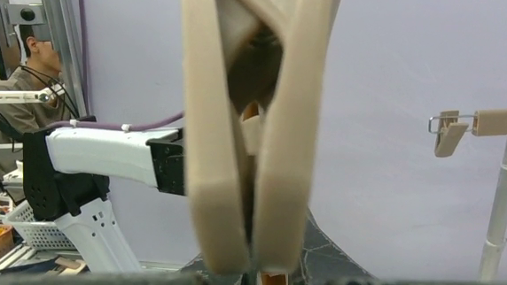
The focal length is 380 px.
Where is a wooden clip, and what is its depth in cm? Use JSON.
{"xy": [451, 130], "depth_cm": 45.8}
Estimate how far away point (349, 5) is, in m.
0.663
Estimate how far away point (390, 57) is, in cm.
68.5
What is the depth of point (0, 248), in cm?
220.8
